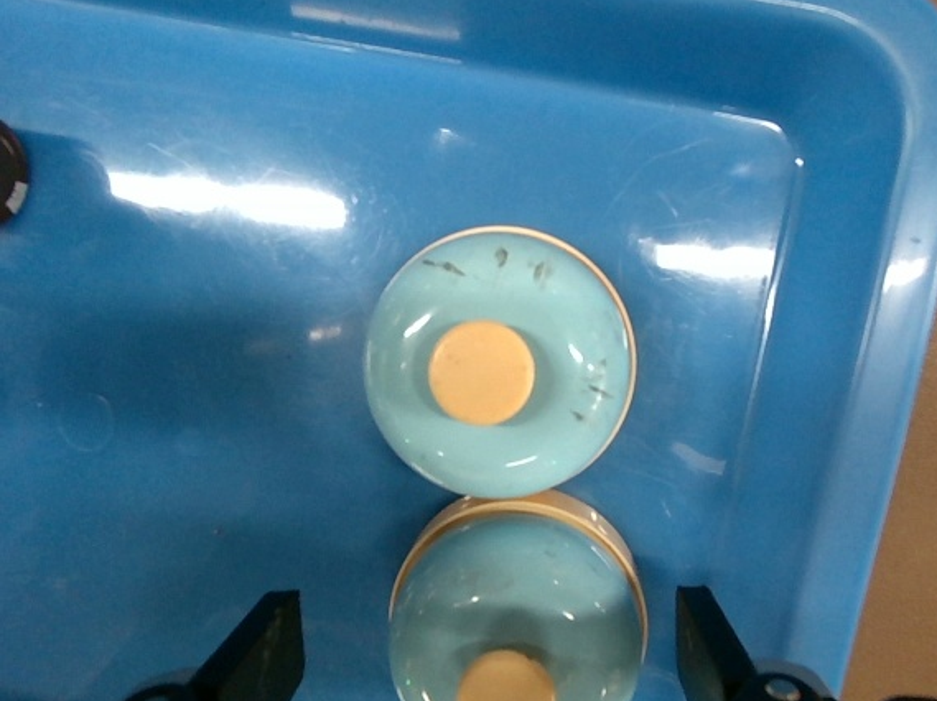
The blue tray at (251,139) lies ahead of the gripper tips, along the gripper axis, by 1 centimeter.
For the TCP to aim directly at the blue tray, the required in-plane correction is 6 centimeters left and 12 centimeters up.
